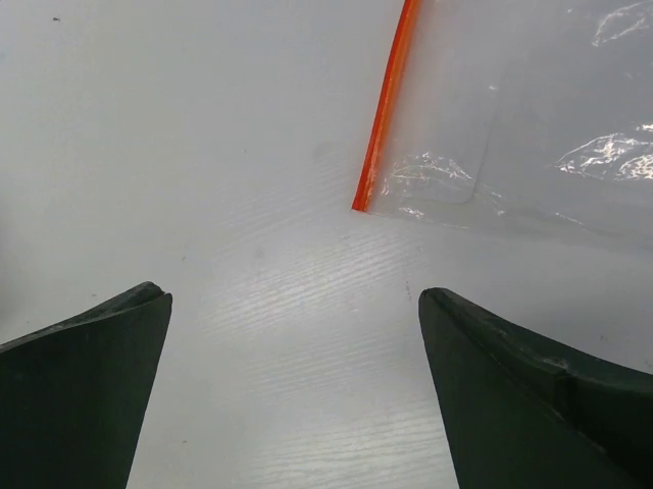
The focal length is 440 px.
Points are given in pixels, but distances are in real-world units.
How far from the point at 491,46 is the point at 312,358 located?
29.2 cm

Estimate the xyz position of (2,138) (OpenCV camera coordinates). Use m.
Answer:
(-0.377, -0.124, 0.485)

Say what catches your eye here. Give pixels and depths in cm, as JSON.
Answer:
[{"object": "zip-top bag", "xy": [584, 132], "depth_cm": 33.5}, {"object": "zipper", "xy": [386, 107], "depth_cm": 37.2}]

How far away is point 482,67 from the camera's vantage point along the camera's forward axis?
0.358 meters

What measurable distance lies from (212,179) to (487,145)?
0.240 m

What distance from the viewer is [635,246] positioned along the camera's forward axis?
320 millimetres

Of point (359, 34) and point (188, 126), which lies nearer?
point (359, 34)

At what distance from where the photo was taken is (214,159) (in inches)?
16.15

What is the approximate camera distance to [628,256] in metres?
0.320

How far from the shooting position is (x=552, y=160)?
1.109 feet

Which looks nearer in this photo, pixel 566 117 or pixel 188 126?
pixel 566 117

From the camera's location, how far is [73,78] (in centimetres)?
46.7

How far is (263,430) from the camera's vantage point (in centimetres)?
37.1

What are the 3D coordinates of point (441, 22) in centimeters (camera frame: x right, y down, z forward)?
(9.5, -18.5, 37.0)

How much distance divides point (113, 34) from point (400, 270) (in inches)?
15.59

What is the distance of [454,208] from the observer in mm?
352

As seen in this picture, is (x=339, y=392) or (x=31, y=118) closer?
(x=339, y=392)
